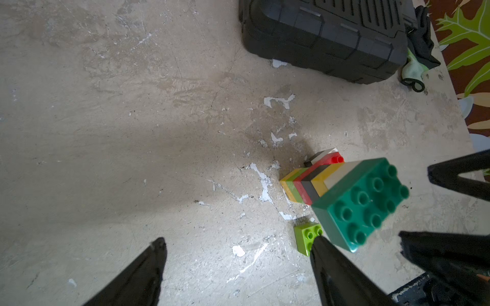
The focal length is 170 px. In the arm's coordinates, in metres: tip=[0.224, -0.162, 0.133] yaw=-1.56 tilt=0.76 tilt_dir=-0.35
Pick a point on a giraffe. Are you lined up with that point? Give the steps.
Giraffe: pixel (305, 185)
Going straight down, the gripper lands at: (210, 217)
Offset right in the image ~ 0.088 m
Offset up in the image ~ 0.035 m
Image right, in the arm's axes = (cos(yaw), sin(yaw)) = (cos(-1.56), sin(-1.56)) = (0.011, -1.000)
Image up, in the arm's axes = (-sin(yaw), cos(yaw)) = (1.000, 0.011)
Move = offset right * image right + offset up * image up = 0.088 * (0.011, -1.000) + 0.035 * (1.000, 0.011) = (0.036, -0.088) m
Target = tip + move = (0.224, -0.162) + (0.036, -0.088) = (0.260, -0.250) m
Distance to move = sqrt(0.036**2 + (-0.088)**2) = 0.095 m
Lined up (within 0.02 m)? 0.095 >= 0.02, so no
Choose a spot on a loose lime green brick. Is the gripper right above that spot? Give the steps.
Loose lime green brick: pixel (305, 237)
Going straight down, the gripper lands at: (210, 217)
Offset right in the image ~ 0.122 m
Offset up in the image ~ -0.025 m
Image right, in the arm's axes = (cos(yaw), sin(yaw)) = (cos(-1.56), sin(-1.56)) = (0.011, -1.000)
Image up, in the arm's axes = (-sin(yaw), cos(yaw)) = (1.000, 0.011)
Move = offset right * image right + offset up * image up = 0.122 * (0.011, -1.000) + (-0.025) * (1.000, 0.011) = (-0.024, -0.122) m
Target = tip + move = (0.224, -0.162) + (-0.024, -0.122) = (0.200, -0.284) m
Distance to move = sqrt((-0.024)**2 + (-0.122)**2) = 0.124 m
Lined up (within 0.02 m)? 0.124 >= 0.02, so no
